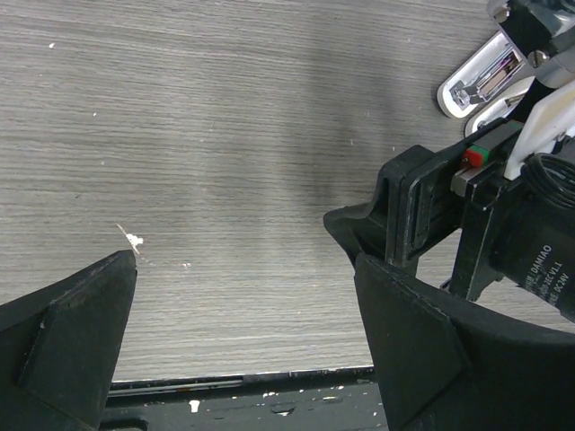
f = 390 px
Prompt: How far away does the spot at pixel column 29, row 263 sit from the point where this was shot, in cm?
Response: 22.6 cm

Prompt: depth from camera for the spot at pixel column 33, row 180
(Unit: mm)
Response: 222 mm

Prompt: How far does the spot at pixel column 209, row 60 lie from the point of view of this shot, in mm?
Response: 247 mm

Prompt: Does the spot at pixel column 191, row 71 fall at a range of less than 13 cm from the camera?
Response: nope

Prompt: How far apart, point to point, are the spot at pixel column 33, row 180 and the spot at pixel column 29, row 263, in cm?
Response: 5.2 cm

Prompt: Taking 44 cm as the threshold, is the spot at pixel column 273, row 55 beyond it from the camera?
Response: nope

